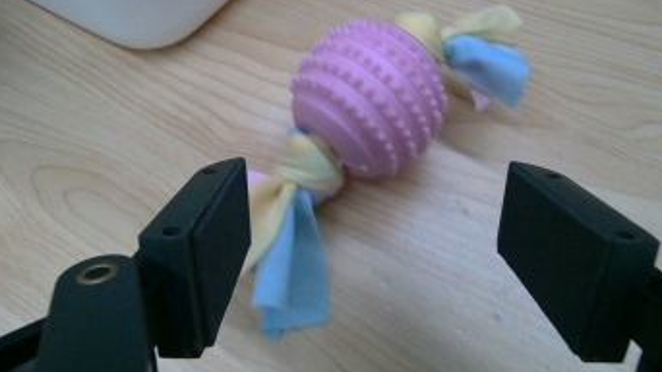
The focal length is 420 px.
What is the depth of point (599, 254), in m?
0.068
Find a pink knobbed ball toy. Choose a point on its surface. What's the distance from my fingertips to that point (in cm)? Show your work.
Where the fingertips would meet: at (373, 198), depth ≈ 11.2 cm
Pink knobbed ball toy: at (370, 101), depth ≈ 13.5 cm
Ahead = object depth − fingertip depth = 13.5 − 11.2 = 2.3 cm
Right of the fingertips ≈ 0.1 cm
Down from the fingertips ≈ -3.0 cm
Straight-line distance = √(ahead² + right² + down²) = √(2.3² + 0.1² + (-3.0)²) = 3.8 cm
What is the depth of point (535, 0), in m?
0.222
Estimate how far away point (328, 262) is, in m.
0.162
